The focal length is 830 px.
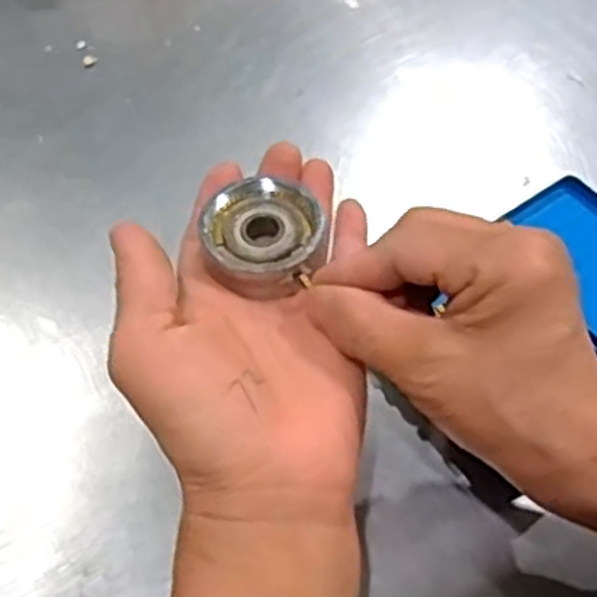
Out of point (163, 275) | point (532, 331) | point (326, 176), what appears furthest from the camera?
point (326, 176)

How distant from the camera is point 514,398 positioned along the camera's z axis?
0.262 m

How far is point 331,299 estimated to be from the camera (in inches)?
11.54

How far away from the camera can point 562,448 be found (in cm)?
26.3

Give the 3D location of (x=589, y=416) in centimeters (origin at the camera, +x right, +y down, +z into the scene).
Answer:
(9.1, 3.6, 26.3)

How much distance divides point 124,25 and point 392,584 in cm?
36.3

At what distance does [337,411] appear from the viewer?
0.947 feet

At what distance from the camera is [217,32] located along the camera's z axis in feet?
1.658

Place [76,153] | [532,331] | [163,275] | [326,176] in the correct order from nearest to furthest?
[532,331]
[163,275]
[326,176]
[76,153]

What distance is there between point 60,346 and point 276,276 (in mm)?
135

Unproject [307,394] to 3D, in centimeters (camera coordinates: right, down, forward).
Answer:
(0.3, 3.2, 28.9)

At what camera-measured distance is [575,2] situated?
0.541 m

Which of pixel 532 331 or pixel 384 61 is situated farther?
pixel 384 61

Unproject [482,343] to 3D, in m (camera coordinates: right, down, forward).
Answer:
(0.058, 0.014, 0.265)

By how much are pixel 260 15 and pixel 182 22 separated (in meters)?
0.050

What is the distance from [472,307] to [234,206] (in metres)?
0.112

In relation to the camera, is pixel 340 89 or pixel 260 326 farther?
pixel 340 89

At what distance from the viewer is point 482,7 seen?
1.736 ft

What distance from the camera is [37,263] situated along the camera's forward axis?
16.61 inches

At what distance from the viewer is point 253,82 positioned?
0.486m

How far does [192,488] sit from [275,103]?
0.890 feet

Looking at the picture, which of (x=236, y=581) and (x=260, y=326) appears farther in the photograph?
(x=260, y=326)
